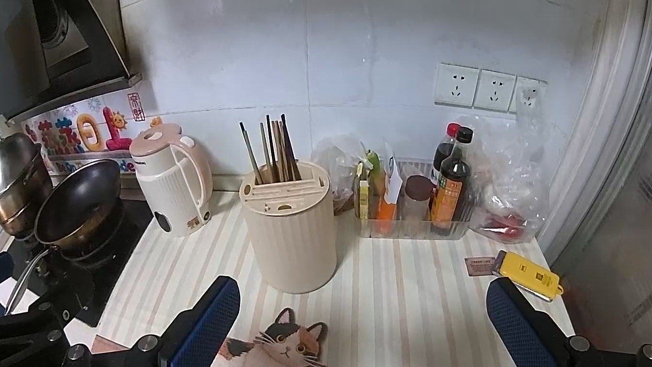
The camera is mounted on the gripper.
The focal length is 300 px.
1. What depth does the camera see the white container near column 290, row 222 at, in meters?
0.416 m.
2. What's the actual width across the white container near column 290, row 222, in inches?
That'd be about 5.5 in.
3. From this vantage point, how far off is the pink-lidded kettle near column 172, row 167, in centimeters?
Roughly 52.3 cm from the viewpoint.
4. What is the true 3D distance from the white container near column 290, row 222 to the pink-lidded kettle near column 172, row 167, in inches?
Estimated: 12.9 in.
